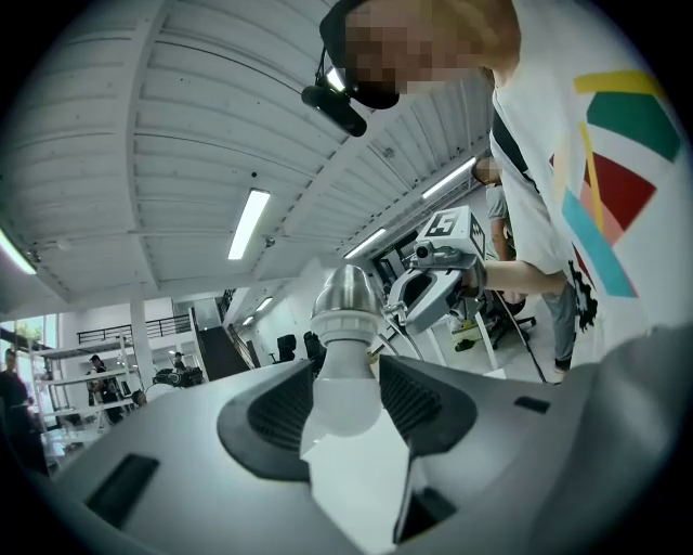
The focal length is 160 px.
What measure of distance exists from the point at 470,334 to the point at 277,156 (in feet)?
11.390

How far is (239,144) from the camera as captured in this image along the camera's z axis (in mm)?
1131

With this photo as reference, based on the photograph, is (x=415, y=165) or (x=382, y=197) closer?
(x=415, y=165)

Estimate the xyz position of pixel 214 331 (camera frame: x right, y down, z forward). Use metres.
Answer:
(-4.744, 1.922, 4.824)

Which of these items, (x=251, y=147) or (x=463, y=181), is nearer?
(x=251, y=147)

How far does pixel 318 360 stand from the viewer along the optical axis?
8.843 ft

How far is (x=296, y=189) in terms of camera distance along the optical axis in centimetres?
201.9

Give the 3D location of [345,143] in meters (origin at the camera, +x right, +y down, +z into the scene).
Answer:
(-0.007, -1.578, 1.607)

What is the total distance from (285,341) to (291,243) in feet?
9.457

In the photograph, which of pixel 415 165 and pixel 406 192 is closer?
pixel 415 165

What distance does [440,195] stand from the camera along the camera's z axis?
11.820ft

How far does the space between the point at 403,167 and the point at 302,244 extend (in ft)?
8.054

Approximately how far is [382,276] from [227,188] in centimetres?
507.8

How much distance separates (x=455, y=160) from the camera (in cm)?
249.3

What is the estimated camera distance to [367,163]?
6.837 ft

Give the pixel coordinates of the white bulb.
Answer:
[344,389]

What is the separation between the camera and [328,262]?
4.161 metres

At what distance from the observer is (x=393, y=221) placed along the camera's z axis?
431.3 centimetres
